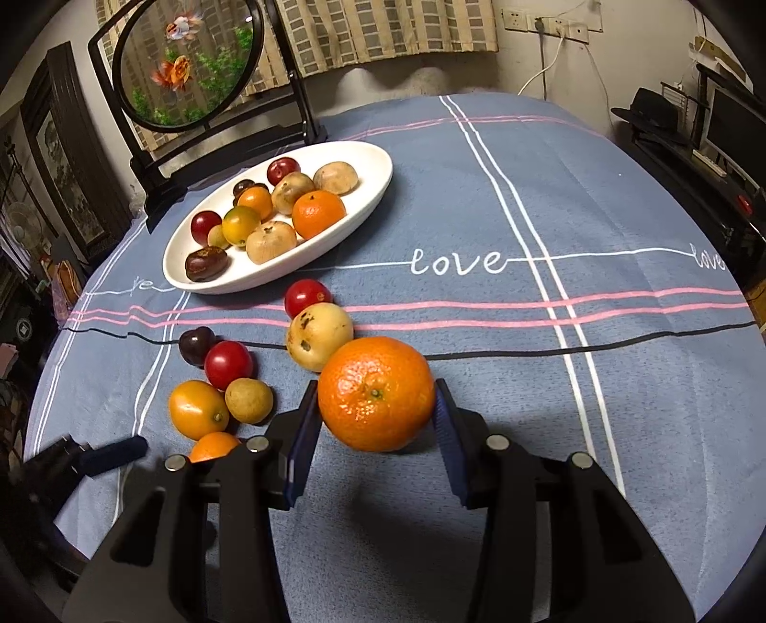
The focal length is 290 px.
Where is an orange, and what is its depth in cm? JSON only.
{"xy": [376, 392], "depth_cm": 9.4}
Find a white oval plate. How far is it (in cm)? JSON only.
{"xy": [371, 161], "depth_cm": 27.8}
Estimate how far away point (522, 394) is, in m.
0.130
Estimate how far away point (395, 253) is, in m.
0.210
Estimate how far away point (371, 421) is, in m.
0.093
